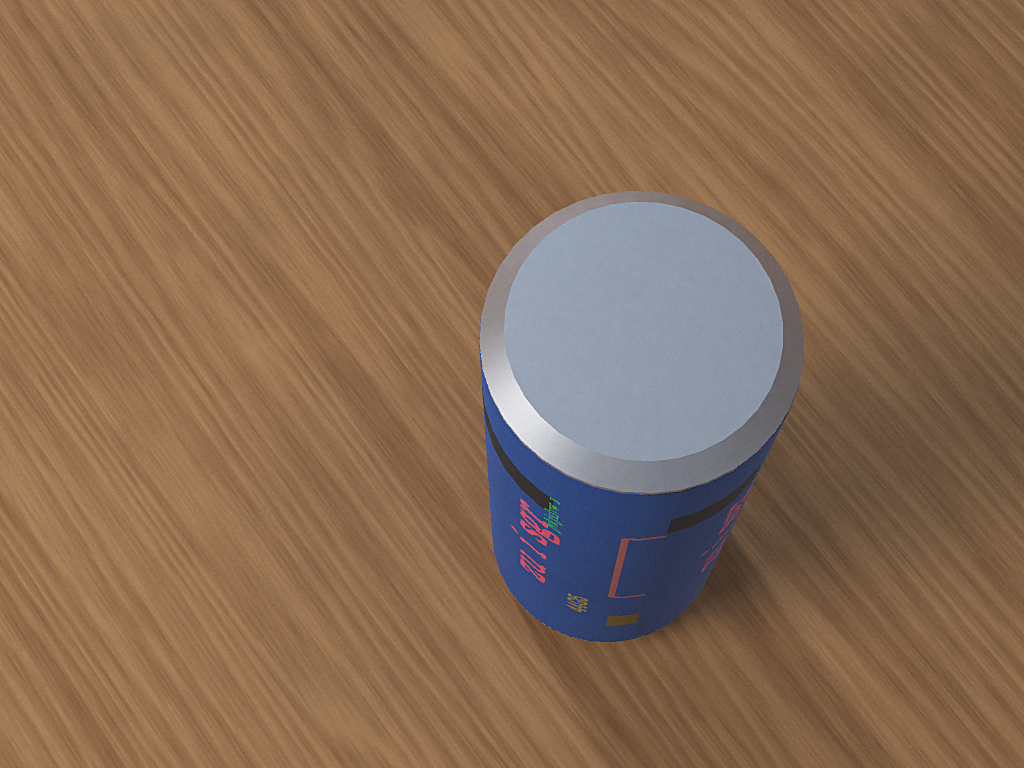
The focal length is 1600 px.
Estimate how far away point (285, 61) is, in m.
0.43
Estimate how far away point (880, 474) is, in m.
0.39
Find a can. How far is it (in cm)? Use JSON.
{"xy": [629, 405], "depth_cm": 25.3}
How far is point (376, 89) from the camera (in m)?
0.42
